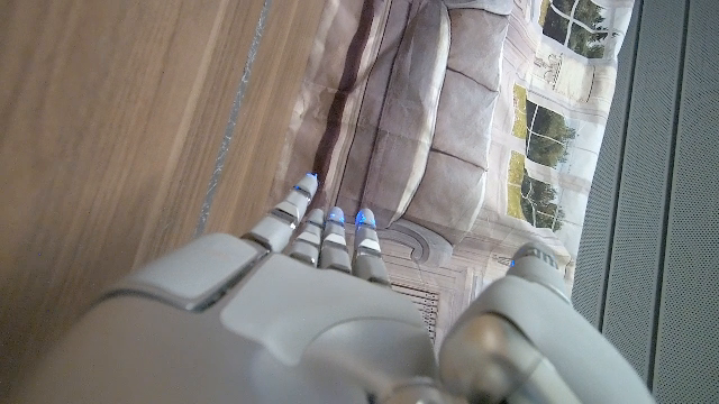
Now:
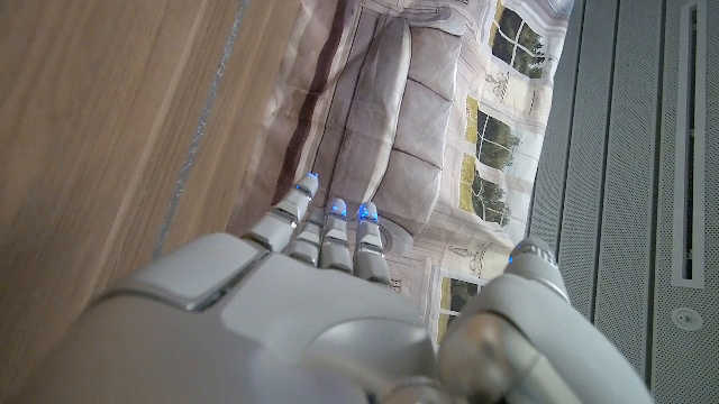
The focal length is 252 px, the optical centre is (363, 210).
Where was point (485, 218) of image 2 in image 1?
[536, 223]
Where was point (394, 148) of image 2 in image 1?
[433, 149]
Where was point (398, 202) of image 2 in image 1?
[436, 209]
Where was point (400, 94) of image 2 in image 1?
[438, 88]
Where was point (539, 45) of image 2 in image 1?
[600, 18]
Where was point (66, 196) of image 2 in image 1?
[68, 254]
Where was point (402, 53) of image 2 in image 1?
[440, 40]
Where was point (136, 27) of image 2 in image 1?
[143, 36]
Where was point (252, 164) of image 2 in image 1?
[279, 171]
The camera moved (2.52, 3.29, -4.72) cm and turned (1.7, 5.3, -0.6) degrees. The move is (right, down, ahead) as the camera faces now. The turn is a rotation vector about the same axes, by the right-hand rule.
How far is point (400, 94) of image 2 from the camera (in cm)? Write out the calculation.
Same point in image 1: (438, 88)
Lens distortion: small, but non-square pixels can throw off triangulation
Estimated depth ~ 62.3 cm
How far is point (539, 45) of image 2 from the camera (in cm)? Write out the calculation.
Same point in image 1: (600, 18)
Lens distortion: small, but non-square pixels can throw off triangulation
Estimated depth ~ 85.7 cm
